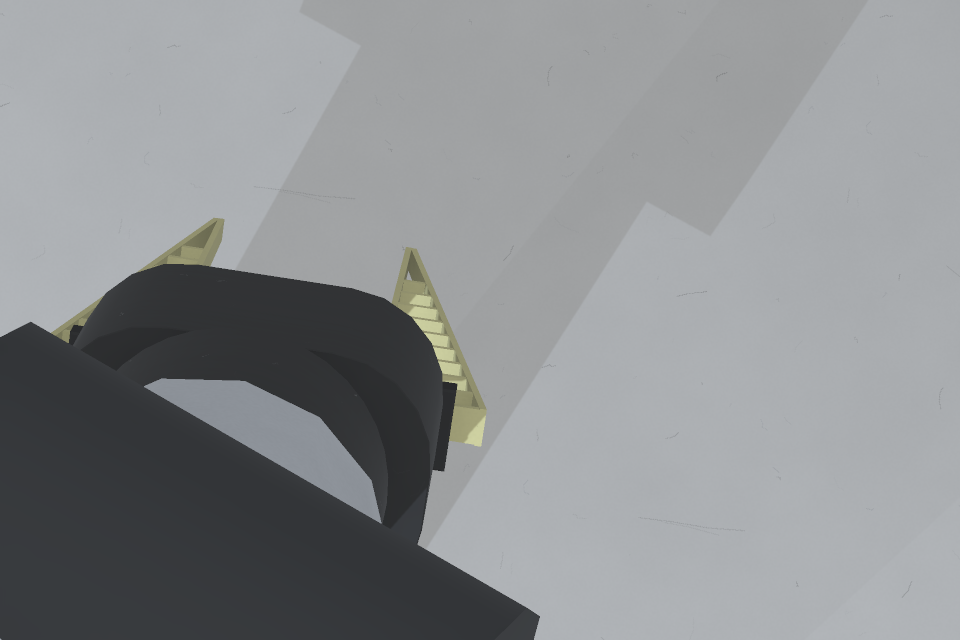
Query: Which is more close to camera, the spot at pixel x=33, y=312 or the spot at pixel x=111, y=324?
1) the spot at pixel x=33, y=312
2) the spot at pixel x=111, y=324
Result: 2
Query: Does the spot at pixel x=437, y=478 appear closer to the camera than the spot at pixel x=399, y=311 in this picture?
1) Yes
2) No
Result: 2
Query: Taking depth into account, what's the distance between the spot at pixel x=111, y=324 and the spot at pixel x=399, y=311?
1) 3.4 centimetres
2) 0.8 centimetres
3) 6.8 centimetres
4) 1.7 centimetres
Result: 3
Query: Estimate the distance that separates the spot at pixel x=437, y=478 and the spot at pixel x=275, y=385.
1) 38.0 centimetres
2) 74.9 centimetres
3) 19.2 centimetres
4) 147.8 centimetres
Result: 1
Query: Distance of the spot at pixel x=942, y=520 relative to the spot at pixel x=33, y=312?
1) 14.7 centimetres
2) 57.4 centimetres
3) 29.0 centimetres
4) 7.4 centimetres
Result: 3
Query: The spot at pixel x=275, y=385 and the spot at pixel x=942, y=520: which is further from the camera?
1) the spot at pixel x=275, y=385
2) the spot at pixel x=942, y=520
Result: 2
